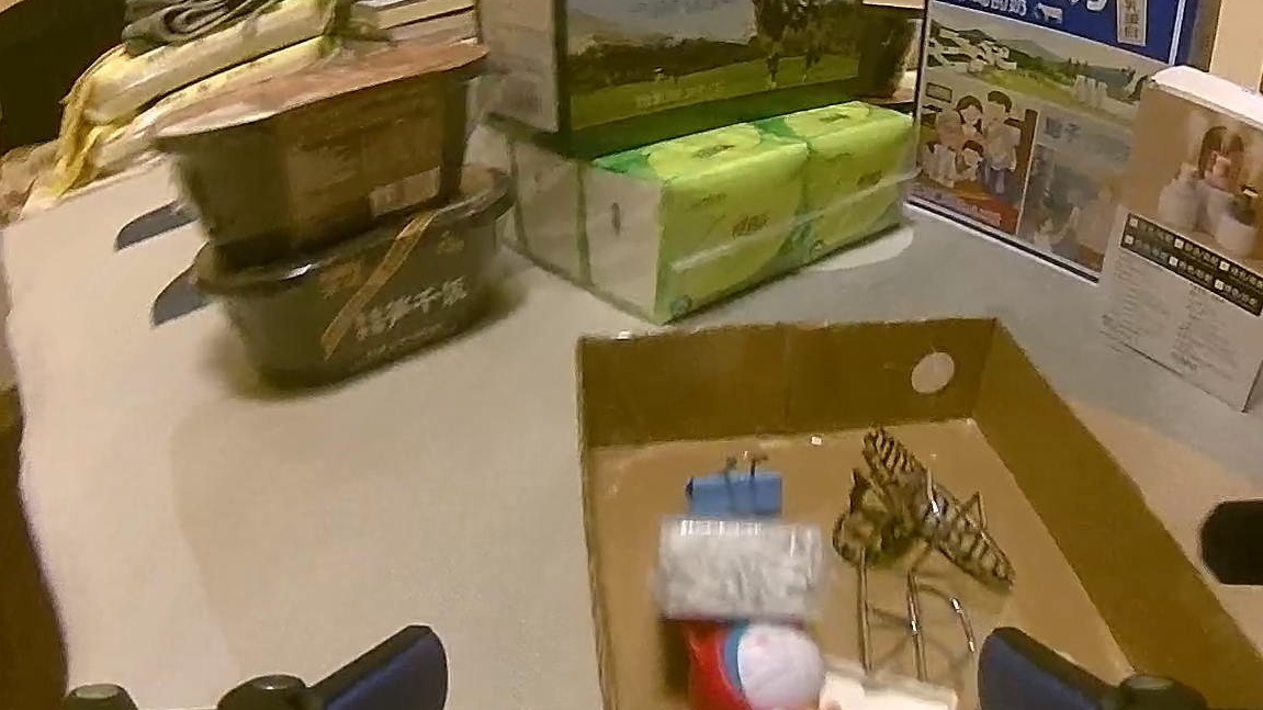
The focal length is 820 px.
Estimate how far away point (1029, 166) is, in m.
0.586
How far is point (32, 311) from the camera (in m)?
0.537
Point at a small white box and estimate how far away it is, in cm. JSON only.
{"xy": [1231, 224], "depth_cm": 41.2}
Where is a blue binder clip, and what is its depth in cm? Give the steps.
Location: (737, 495)
Edge pixels: (685, 489), (782, 489)
Apparent size = 782 - 685 = 97 px
Real size ≈ 4.2 cm
Distance from the camera = focal length * real size / apparent size = 820 * 4.2 / 97 = 35.5 cm
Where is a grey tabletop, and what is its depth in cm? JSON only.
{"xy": [299, 509], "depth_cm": 36.0}
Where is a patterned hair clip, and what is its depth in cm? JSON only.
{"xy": [918, 515], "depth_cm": 35.5}
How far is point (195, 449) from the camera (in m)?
0.392
